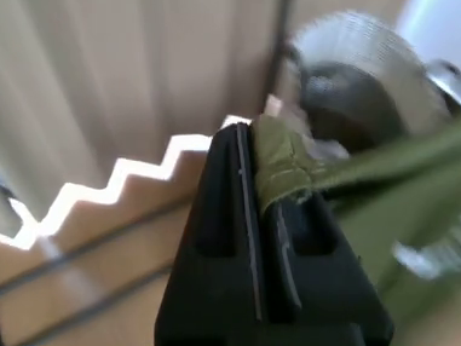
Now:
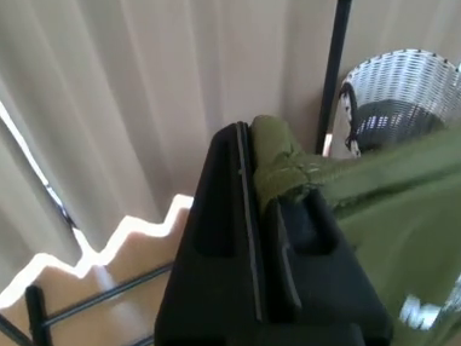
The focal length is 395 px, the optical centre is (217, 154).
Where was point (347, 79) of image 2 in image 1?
[294, 43]
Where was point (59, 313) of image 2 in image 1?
[2, 286]
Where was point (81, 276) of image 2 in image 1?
[26, 248]
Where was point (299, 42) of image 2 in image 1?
[245, 3]
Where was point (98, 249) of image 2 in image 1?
[39, 219]
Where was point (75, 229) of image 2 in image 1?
[13, 199]
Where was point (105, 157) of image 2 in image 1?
[43, 125]
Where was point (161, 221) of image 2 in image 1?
[104, 186]
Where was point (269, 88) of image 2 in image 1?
[214, 51]
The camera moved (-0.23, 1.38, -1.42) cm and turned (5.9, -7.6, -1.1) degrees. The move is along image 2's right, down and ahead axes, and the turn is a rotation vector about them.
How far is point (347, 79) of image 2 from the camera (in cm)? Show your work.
In image 1: (294, 43)
Lens distortion: small
Without the rotation = (294, 43) rotated by (-5.9, 7.6, 1.1) degrees = (349, 85)
Disparity in y = 85 - 79 = 6 px, too small to triangulate
Estimated depth: about 88.0 cm
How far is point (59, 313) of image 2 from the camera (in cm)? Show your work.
In image 1: (2, 286)
Lens distortion: small
Without the rotation = (2, 286) rotated by (-5.9, 7.6, 1.1) degrees = (56, 320)
Disparity in y = 320 - 313 = 7 px, too small to triangulate
Estimated depth: about 100.4 cm
